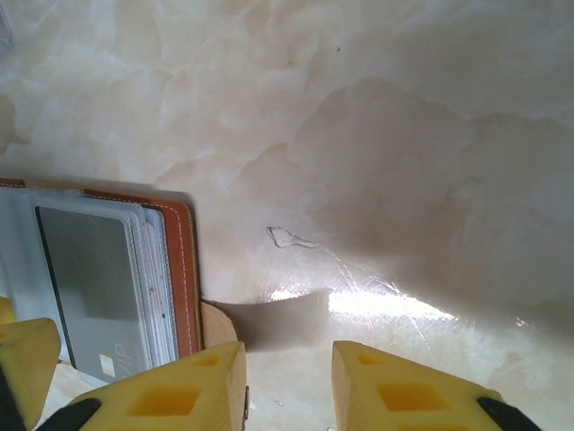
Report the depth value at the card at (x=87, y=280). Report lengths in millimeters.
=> 157 millimeters, roughly.
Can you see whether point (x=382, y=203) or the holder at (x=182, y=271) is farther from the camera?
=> The holder at (x=182, y=271) lies farther out.
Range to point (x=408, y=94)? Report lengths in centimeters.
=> Around 9.5 centimeters.
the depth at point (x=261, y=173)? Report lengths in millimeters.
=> Somewhere near 121 millimeters.
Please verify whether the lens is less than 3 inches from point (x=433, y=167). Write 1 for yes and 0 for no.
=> 0
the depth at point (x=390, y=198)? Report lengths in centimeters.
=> Looks like 10.4 centimeters.
